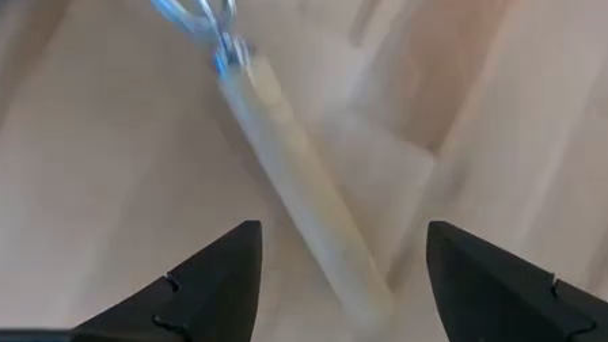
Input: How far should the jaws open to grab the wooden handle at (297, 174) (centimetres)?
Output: 1.7
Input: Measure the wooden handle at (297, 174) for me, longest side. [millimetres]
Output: 94
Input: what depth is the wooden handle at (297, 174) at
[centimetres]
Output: 13.6
